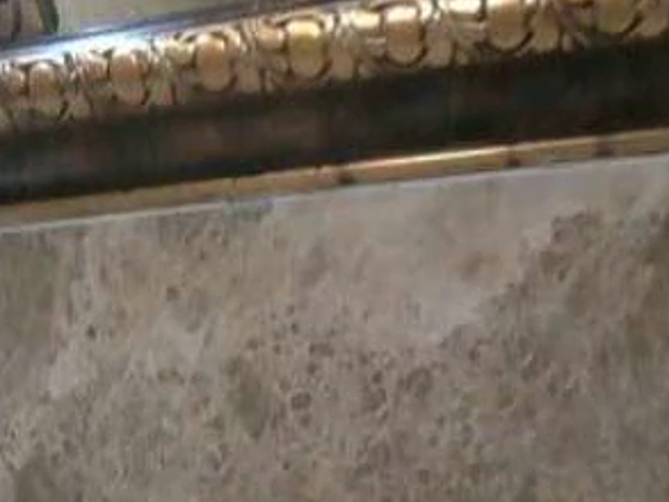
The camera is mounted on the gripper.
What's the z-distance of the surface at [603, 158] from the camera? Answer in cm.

About 27.9 cm from the camera.

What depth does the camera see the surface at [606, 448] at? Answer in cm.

Maybe 28.8 cm.

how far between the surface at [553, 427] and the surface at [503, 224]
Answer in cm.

I get 6.7 cm.

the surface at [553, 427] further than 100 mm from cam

yep

